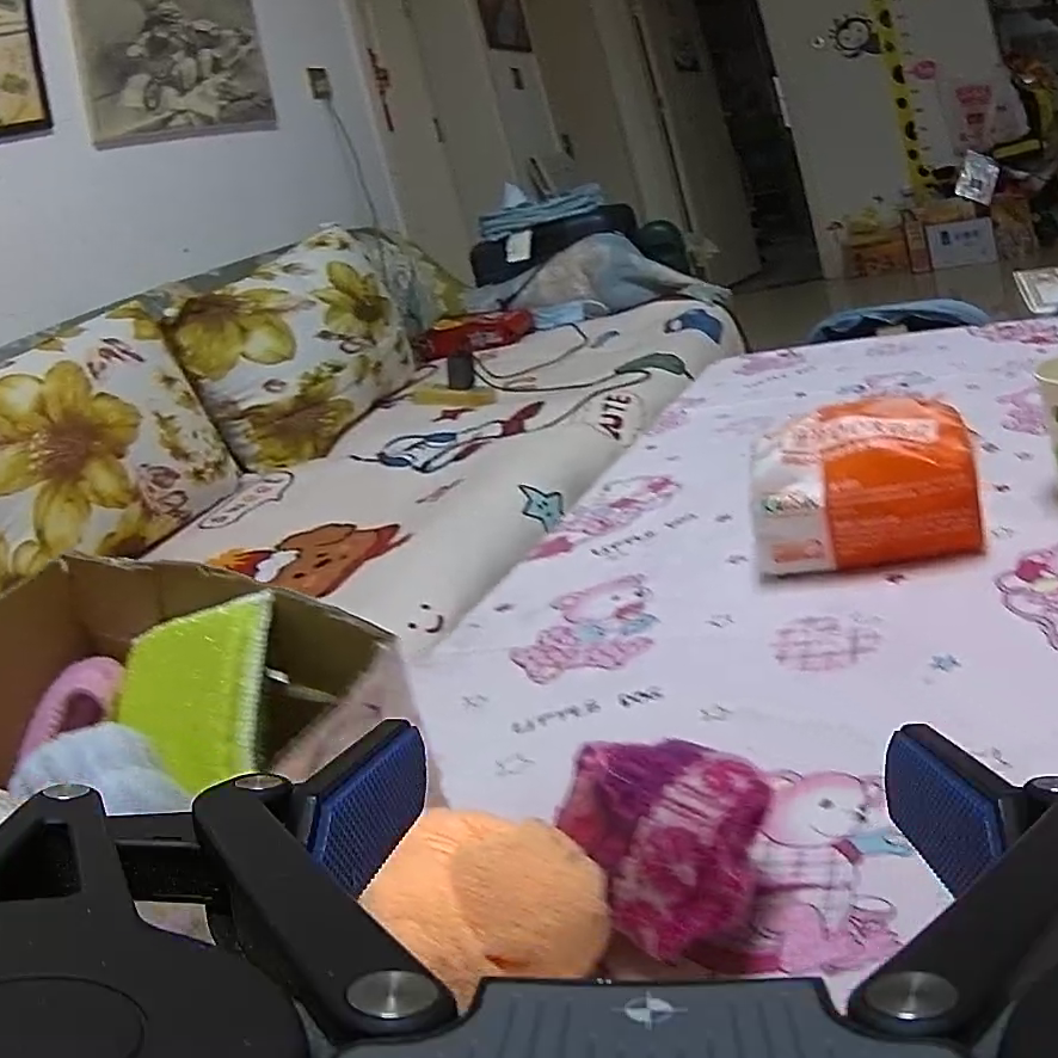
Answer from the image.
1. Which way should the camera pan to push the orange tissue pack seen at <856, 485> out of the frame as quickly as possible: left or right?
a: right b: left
b: left
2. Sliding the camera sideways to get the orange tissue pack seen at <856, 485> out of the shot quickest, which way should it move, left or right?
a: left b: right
a: left
